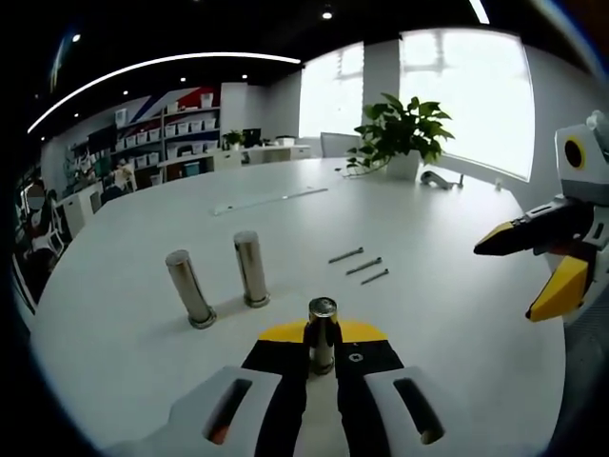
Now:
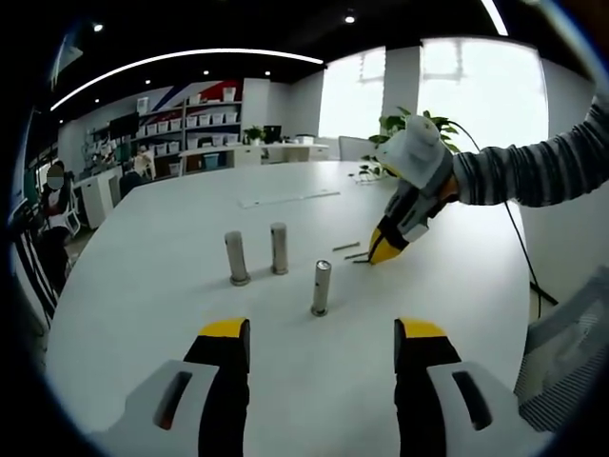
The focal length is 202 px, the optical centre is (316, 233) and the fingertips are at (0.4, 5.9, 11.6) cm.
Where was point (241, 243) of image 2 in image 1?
[190, 267]
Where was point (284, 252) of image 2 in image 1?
[257, 274]
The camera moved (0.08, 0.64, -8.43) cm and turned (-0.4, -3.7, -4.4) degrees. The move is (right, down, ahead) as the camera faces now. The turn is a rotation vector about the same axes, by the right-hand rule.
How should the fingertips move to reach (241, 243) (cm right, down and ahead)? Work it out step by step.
Match in image 1: (190, 267)
Lens distortion: too large to triangulate
Depth by eye ≈ 21.6 cm
Right of the camera ≈ -8.5 cm
Down from the camera ≈ 1.1 cm
From the fingertips = (right, down, depth) - fingertips = (-8.5, 1.1, 21.6) - (0.4, 5.9, 11.6) = (-8.9, -4.8, 10.0) cm
Between the fingers? no
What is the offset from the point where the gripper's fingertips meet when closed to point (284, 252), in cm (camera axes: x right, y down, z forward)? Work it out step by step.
Match in image 1: (257, 274)
Lens distortion: small
Corrected for the turn = (257, 274) rotated by (0.4, 3.7, 4.4) degrees = (268, 268)
Disparity in x = 268 - 284 = -16 px
Pixels from centre = 268 - 316 = -48 px
Depth = (focal length * move right - pixels from centre * move ahead) / disparity = (202 * 0.08 - (-48) * (-8.43)) / (-16) = (16.16 - 404.64) / (-16) = -388.48 / (-16) = 24.3 cm
Right of the camera ≈ -4.0 cm
Down from the camera ≈ 2.3 cm
From the fingertips = (right, down, depth) - fingertips = (-4.0, 2.3, 24.3) - (0.4, 5.9, 11.6) = (-4.4, -3.6, 12.7) cm
Between the fingers? no
